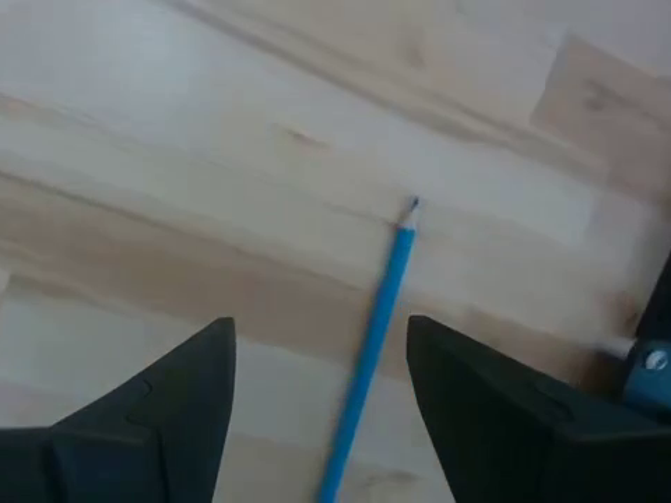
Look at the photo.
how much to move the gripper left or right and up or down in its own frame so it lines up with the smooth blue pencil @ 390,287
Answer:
right by 0.039 m and down by 0.028 m
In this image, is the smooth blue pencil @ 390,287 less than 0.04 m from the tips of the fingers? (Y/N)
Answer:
N
